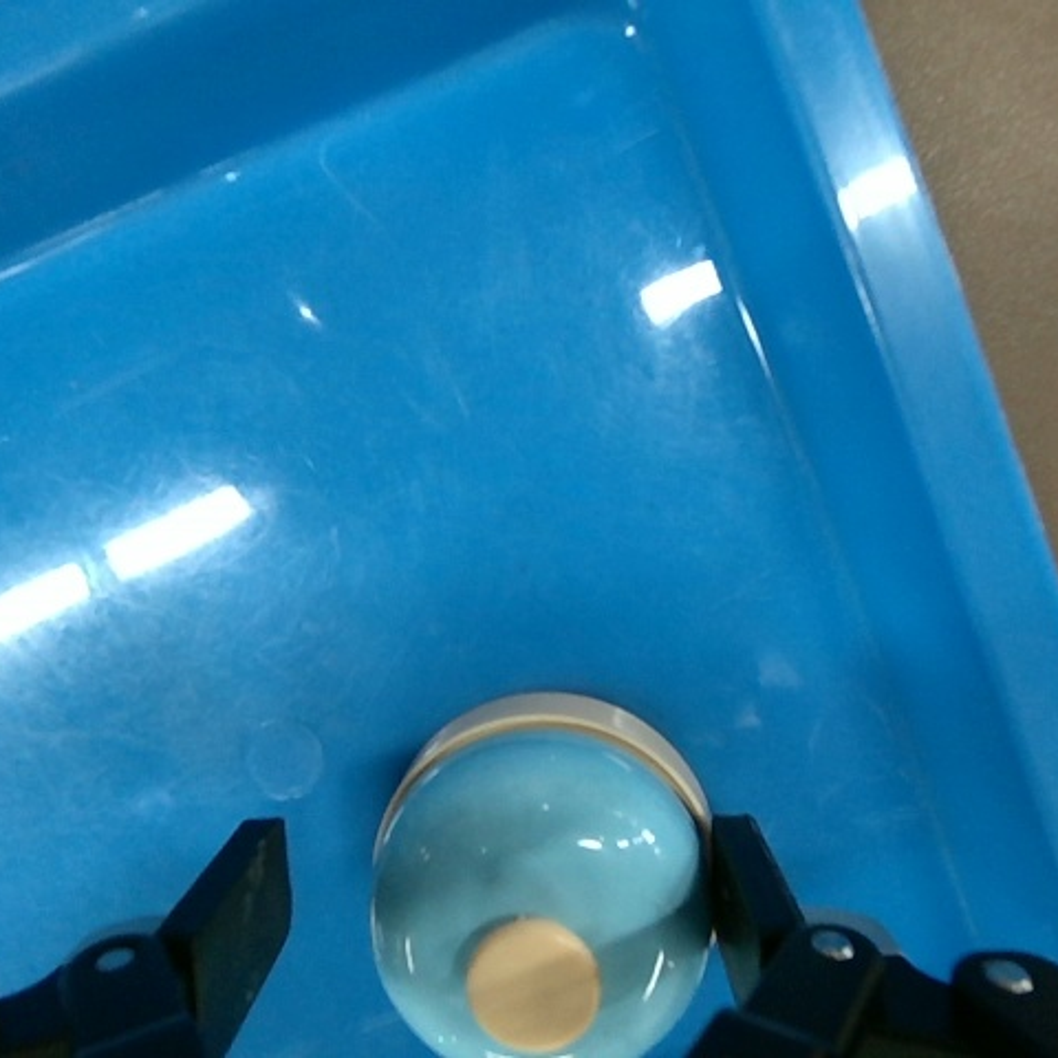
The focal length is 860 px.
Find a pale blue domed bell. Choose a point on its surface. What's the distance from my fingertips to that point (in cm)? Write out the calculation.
Where the fingertips would meet: pixel (497, 843), depth ≈ 16.4 cm
Pale blue domed bell: pixel (536, 869), depth ≈ 13.3 cm
Ahead = object depth - fingertip depth = 13.3 - 16.4 = -3.1 cm
Right of the fingertips ≈ 0.8 cm
Down from the fingertips ≈ -0.7 cm
Total distance = √(ahead² + right² + down²) = √((-3.1)² + 0.8² + (-0.7)²) = 3.3 cm
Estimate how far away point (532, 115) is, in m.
0.153
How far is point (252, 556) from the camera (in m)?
0.164
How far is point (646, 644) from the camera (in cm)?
16.2
